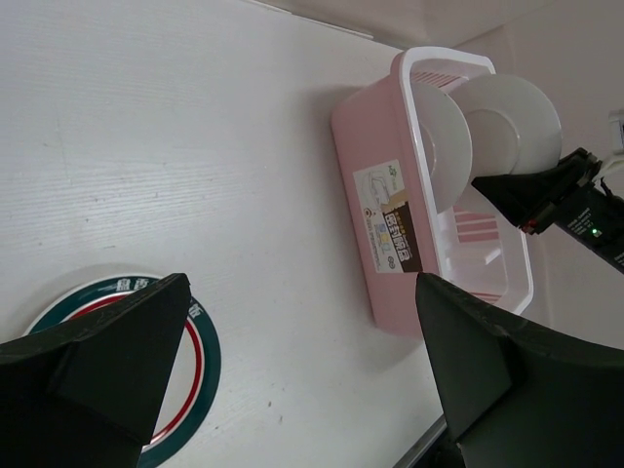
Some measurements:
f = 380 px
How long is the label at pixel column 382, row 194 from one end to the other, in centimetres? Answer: 14.7cm
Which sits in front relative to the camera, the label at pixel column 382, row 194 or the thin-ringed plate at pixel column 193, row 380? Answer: the thin-ringed plate
